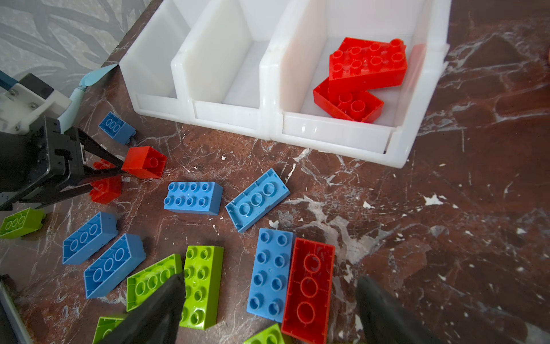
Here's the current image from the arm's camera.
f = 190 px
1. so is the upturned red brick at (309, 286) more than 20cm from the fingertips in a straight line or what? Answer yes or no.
no
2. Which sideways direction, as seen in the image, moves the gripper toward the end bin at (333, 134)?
right
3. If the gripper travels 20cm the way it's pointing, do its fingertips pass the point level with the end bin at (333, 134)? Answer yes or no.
yes
